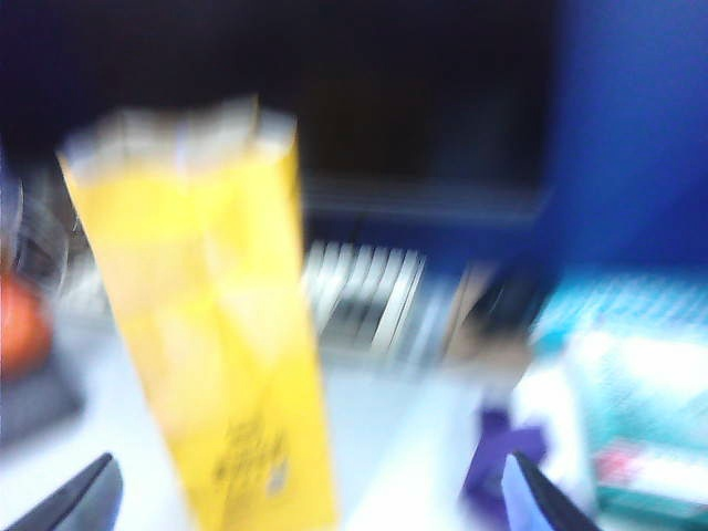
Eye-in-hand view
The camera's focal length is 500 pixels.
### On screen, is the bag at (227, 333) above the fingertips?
Yes.

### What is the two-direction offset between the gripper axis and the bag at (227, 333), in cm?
6.6 cm left, 9.2 cm down.

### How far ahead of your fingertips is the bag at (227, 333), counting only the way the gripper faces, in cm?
~14.8 cm.

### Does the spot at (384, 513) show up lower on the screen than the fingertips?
Yes.

